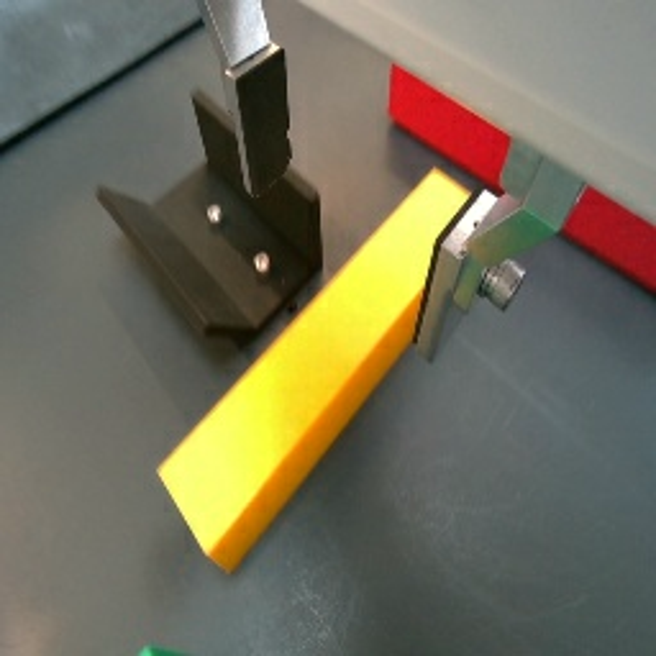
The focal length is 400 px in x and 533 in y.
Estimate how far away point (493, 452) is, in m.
0.207
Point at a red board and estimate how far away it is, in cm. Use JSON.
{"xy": [598, 224], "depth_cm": 24.4}
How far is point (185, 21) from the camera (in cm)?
40.2
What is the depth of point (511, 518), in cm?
19.3
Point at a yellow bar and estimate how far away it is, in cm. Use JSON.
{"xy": [242, 462], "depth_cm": 17.3}
